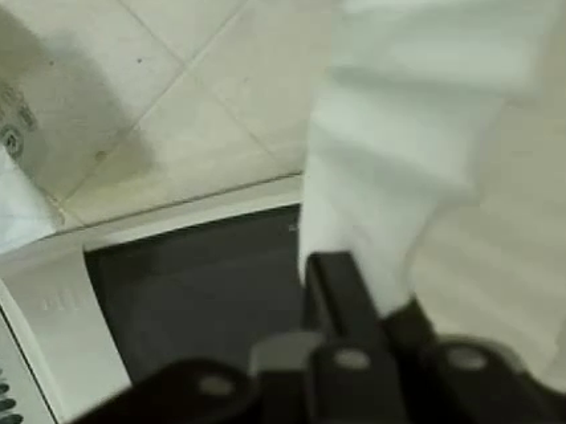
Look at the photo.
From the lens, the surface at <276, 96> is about 24 inches away.
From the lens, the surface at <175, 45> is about 22 inches away.
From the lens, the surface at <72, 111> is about 21 inches away.
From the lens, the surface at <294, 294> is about 20 inches away.
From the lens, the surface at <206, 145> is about 23 inches away.
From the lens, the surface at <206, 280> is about 20 inches away.
